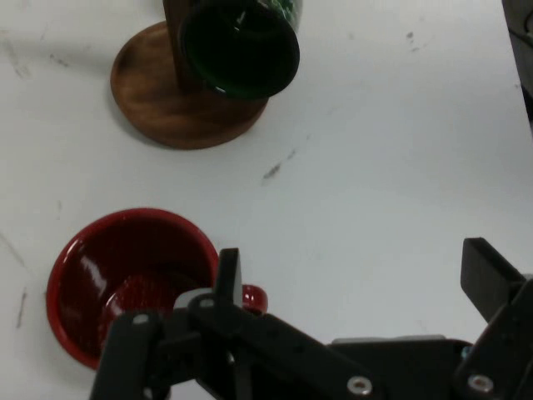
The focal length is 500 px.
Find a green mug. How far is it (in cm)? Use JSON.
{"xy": [239, 46], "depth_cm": 45.0}
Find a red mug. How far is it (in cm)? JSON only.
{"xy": [137, 257], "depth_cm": 36.8}
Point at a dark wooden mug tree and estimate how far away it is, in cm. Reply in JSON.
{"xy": [167, 103], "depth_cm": 46.1}
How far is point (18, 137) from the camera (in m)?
0.45
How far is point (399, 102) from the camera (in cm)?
47.9
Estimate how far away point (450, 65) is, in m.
0.50
